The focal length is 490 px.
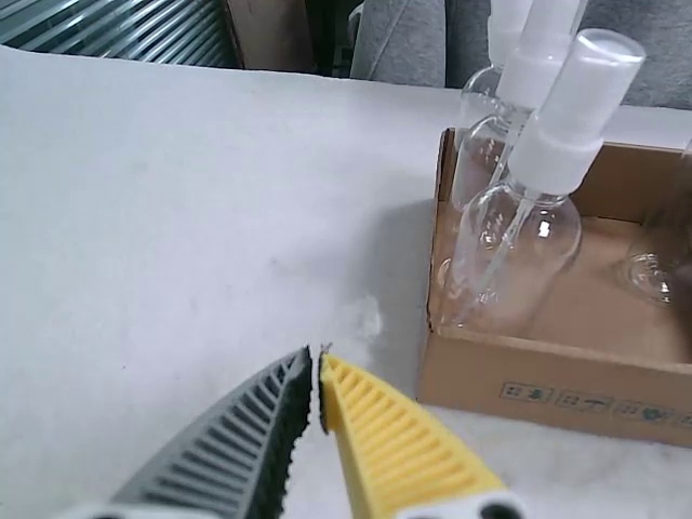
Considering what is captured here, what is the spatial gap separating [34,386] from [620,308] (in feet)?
0.91

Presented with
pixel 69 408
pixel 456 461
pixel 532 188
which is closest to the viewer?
pixel 456 461

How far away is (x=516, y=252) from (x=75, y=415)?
0.615 ft

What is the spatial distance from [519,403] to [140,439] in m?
0.15

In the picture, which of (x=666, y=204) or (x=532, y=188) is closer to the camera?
(x=532, y=188)

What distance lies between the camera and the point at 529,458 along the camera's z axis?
0.640 ft

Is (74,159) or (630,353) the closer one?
(630,353)

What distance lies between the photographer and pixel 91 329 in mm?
234

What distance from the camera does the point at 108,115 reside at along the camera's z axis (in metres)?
0.36

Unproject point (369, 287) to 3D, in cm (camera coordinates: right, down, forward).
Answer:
(1.1, 1.4, 25.5)

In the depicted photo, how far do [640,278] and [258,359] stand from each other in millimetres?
206

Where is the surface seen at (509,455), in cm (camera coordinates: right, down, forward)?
(6.5, 7.8, 19.6)

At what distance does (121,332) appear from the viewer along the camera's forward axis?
9.16 inches

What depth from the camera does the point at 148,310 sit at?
0.794 ft

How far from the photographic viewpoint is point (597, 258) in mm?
275

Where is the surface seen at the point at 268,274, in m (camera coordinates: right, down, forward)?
(-0.042, 0.007, 0.259)

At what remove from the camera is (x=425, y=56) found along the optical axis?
1.358ft

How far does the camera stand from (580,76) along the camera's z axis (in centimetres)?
12.4

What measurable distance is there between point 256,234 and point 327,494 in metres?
0.15

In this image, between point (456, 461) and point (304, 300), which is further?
point (304, 300)

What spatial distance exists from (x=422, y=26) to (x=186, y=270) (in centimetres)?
28.0

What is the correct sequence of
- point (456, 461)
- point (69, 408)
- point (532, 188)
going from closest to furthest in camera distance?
point (456, 461) → point (532, 188) → point (69, 408)

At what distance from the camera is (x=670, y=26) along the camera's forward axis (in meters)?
0.36
